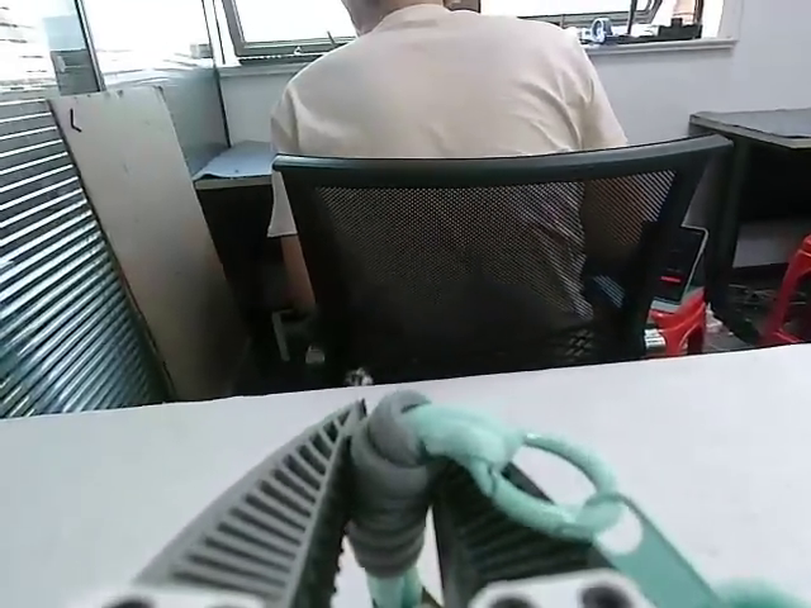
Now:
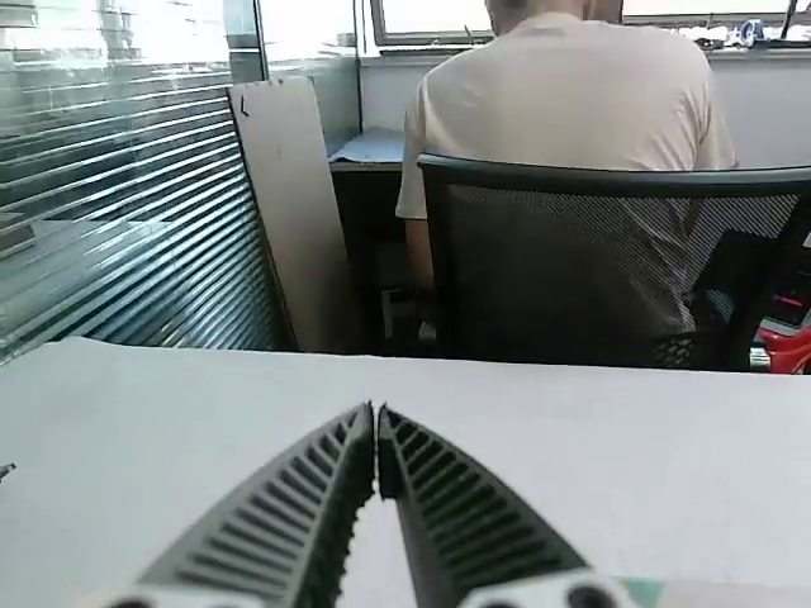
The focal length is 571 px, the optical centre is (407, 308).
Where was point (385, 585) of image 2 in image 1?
out of view
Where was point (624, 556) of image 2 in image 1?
out of view
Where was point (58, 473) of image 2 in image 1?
out of view
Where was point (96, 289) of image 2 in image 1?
out of view
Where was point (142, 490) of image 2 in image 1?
out of view
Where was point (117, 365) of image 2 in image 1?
out of view
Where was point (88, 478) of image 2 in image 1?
out of view
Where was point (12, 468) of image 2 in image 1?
out of view
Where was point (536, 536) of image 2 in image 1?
on the gripper
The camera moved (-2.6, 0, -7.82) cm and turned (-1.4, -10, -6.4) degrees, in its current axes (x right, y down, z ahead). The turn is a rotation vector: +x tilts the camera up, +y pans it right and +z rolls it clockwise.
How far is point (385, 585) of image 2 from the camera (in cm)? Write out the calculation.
In image 1: out of view, so can't triangulate
Depth by eye ≈ 35.8 cm
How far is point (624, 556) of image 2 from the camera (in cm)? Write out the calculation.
In image 1: out of view, so can't triangulate
Depth by eye ≈ 36.2 cm
